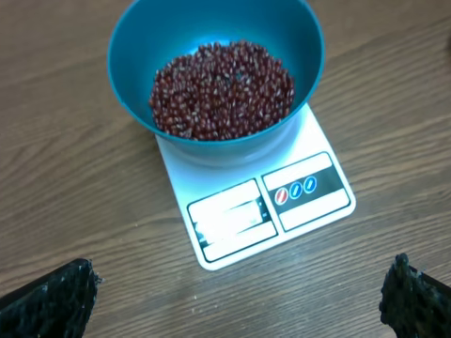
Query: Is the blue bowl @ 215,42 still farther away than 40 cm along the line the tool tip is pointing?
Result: No.
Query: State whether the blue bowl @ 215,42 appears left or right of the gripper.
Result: Left.
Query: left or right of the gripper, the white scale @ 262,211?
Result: Right.
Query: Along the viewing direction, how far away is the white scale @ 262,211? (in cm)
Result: Around 27.6 cm.
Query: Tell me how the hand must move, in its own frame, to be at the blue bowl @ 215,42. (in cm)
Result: Left 2.9 cm, up 5.2 cm, forward 26.3 cm.
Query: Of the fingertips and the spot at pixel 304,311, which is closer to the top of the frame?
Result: The fingertips.
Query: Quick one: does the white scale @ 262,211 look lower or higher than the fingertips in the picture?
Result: Higher.
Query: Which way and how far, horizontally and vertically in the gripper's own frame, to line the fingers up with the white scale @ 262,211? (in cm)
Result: Right 1.6 cm, down 8.3 cm.
